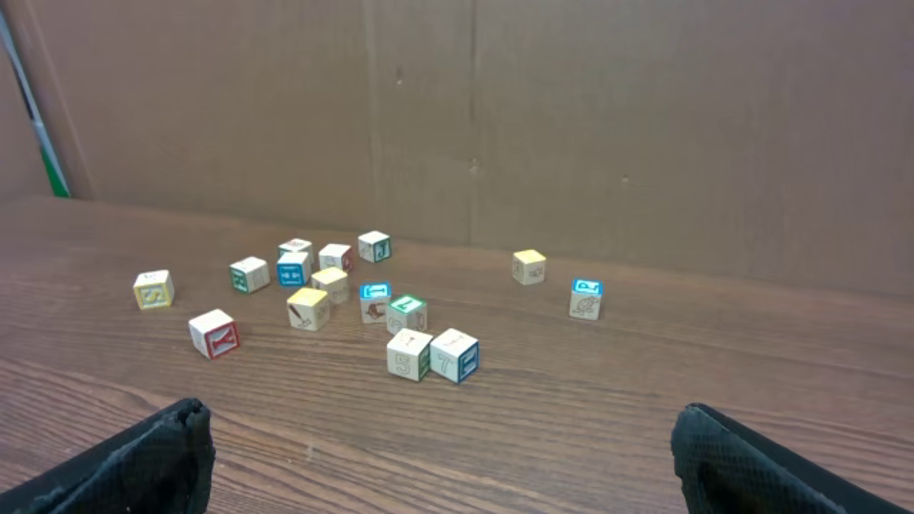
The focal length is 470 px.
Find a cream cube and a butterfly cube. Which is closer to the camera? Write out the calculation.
Cream cube: pixel (153, 290), depth ≈ 49.6 cm
Butterfly cube: pixel (214, 329), depth ≈ 41.6 cm
Comparison: 41.6 < 49.6
Answer: butterfly cube
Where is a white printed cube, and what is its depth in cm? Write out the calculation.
Location: (407, 347)
Edges: (406, 378), (411, 329)
Apparent size = √((411 - 406)² + (378 - 329)²) = 49 px
Physical size ≈ 4.1 cm
Depth = focal length × physical size / apparent size = 470 × 4.1 / 49 = 39.3 cm
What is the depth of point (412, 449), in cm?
32.9
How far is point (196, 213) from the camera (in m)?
0.839
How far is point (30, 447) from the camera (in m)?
0.329
